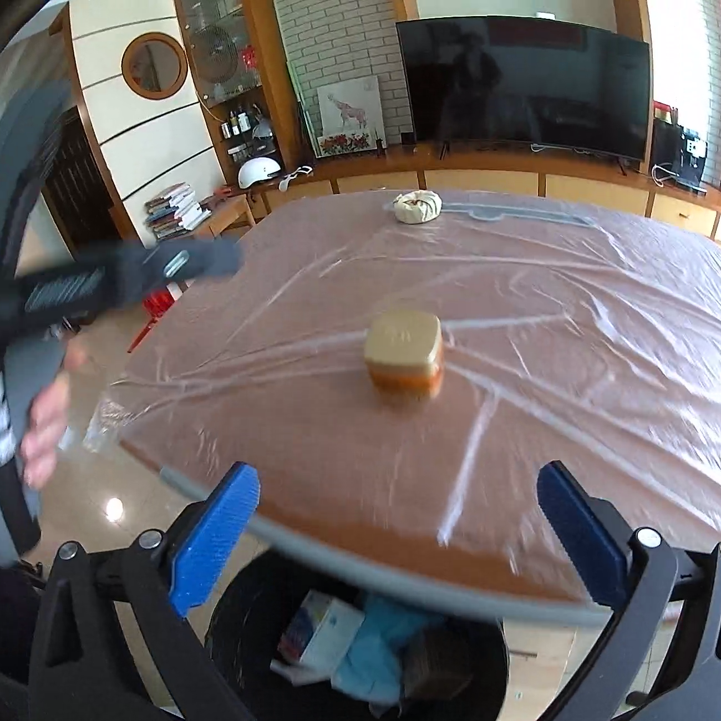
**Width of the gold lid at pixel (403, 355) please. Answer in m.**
Probably around 0.046 meters.

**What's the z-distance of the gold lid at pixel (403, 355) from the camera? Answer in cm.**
Around 19.3 centimeters.

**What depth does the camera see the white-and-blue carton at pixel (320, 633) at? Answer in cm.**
Approximately 23.3 centimeters.

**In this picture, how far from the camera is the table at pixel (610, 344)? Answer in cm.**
Estimated at 21.8 centimeters.

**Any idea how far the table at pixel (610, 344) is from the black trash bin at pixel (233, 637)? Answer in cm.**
38.0 centimeters or so.

